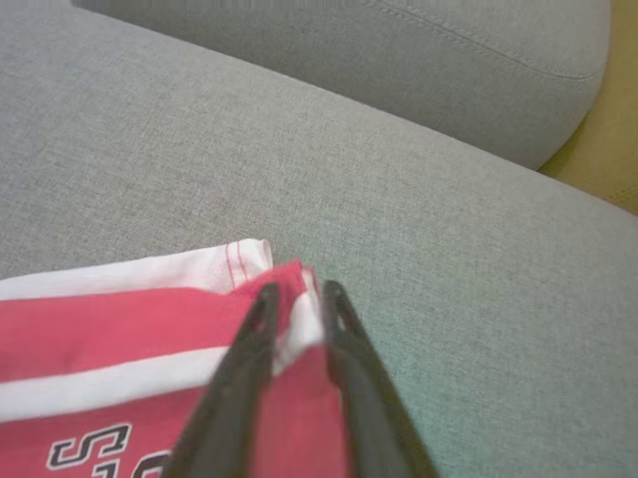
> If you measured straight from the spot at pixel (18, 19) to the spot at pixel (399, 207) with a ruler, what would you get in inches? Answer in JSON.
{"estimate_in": 9.3}
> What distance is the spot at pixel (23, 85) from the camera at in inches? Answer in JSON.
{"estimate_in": 6.0}
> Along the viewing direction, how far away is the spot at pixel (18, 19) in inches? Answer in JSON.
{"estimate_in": 6.9}
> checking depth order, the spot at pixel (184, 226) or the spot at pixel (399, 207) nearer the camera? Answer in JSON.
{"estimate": "spot at pixel (184, 226)"}
